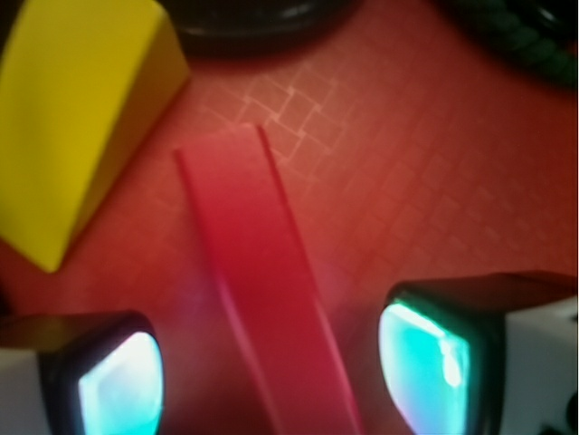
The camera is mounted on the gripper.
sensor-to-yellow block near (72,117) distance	6.1 cm.
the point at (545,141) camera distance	8.5 cm.
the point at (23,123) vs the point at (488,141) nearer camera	The point at (23,123).
